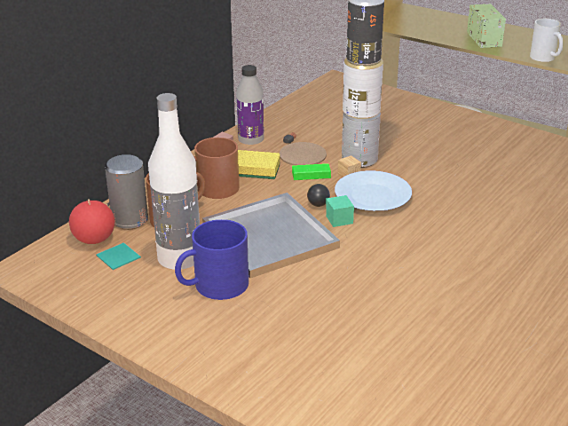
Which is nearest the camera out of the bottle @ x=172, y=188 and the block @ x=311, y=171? The bottle.
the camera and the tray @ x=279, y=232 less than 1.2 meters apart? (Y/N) N.
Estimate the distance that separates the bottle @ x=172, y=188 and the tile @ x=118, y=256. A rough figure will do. 0.2 meters.
